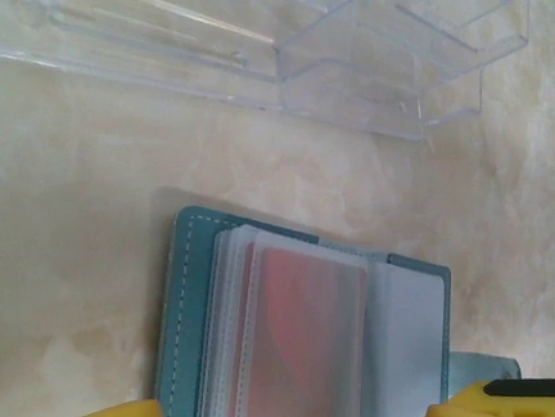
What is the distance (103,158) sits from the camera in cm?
12.5

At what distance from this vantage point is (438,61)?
26.7cm

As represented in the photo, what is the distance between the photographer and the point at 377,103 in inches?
8.64

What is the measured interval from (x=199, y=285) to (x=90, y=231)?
1.23 inches

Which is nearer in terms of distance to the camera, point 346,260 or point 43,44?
point 43,44

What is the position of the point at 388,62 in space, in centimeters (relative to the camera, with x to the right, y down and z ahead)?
(5.0, -6.5, 23.0)

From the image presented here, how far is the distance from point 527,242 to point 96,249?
1.036ft

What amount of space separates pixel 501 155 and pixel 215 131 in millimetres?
239

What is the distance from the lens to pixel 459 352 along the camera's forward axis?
0.23 m

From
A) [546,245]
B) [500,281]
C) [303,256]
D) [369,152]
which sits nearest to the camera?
[303,256]

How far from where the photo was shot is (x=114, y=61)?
5.13 inches

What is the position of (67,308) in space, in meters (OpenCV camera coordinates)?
(-0.047, 0.023, 0.114)

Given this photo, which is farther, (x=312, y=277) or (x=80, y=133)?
(x=312, y=277)

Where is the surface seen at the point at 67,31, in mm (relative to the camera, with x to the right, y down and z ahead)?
(-49, -41, 122)

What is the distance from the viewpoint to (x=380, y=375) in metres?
0.18

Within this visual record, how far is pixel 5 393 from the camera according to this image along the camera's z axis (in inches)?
4.03

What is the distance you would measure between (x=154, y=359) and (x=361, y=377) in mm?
77

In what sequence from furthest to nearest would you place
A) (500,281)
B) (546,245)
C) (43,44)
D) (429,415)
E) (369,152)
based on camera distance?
(546,245)
(500,281)
(369,152)
(43,44)
(429,415)

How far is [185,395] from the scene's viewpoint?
12.8 centimetres

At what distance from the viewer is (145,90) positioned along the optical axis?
13.6 centimetres

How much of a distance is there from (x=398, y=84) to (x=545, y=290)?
230mm

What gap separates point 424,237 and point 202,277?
0.14 metres

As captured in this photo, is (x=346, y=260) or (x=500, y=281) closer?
(x=346, y=260)
